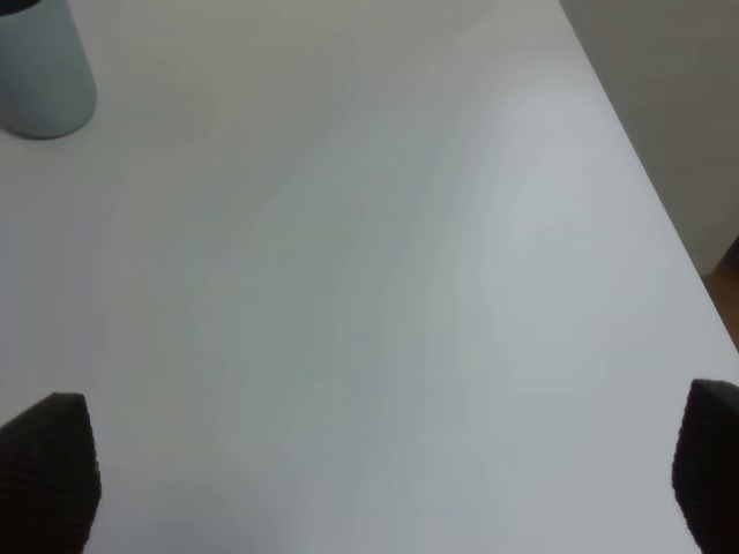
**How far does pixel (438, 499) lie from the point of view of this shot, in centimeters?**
Around 32.0cm.

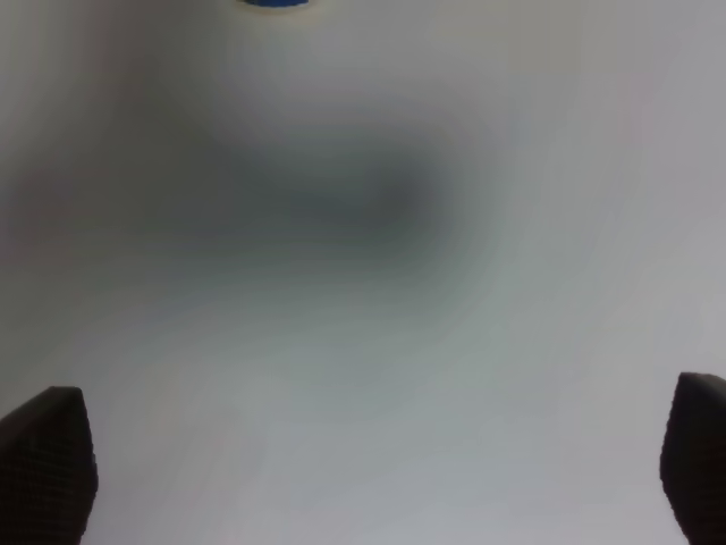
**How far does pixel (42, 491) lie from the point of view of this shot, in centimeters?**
Around 10.1cm.

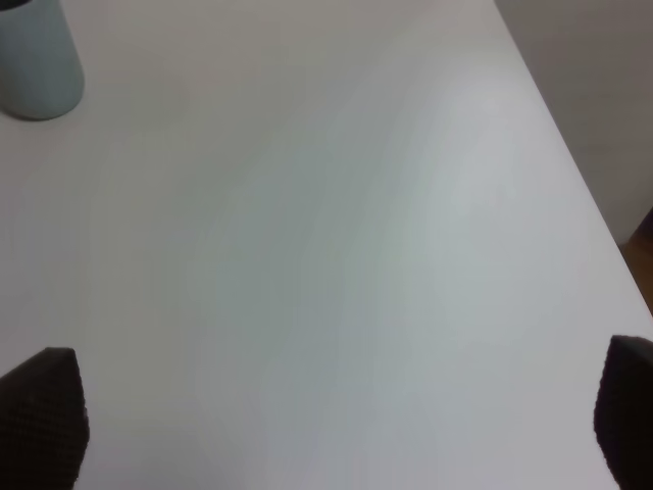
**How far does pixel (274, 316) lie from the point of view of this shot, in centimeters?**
Around 33.9cm.

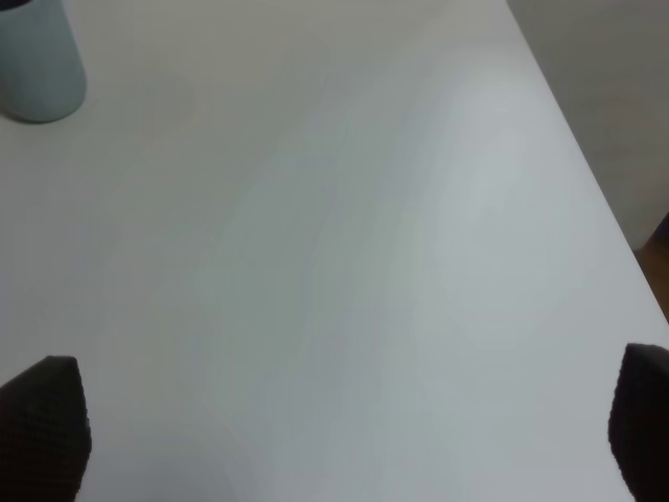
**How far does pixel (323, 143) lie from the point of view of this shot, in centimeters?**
Around 43.2cm.

